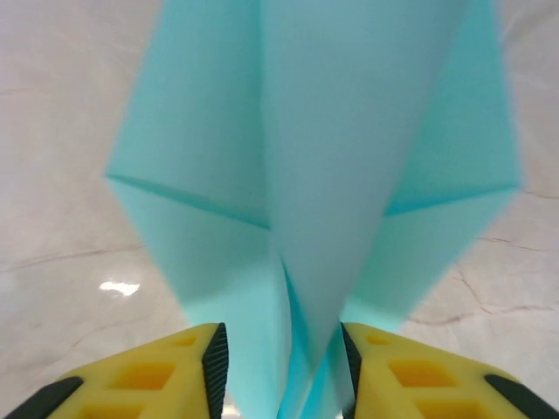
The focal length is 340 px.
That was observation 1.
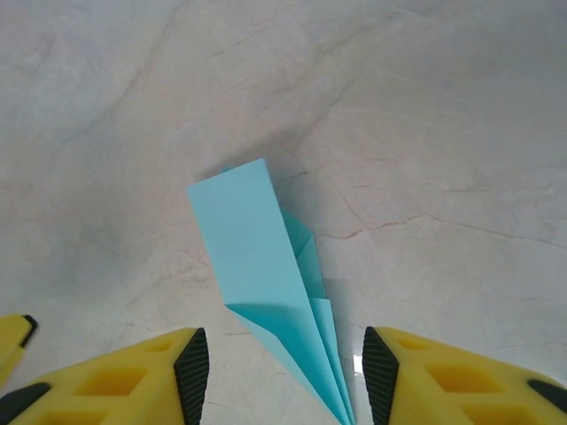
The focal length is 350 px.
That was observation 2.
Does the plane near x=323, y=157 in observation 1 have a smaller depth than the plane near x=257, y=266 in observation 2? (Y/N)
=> Y
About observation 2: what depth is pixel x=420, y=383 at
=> 6.2 cm
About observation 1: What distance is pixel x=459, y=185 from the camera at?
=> 10.6 cm
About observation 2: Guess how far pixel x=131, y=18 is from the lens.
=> 32.3 cm
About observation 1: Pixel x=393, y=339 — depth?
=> 7.7 cm
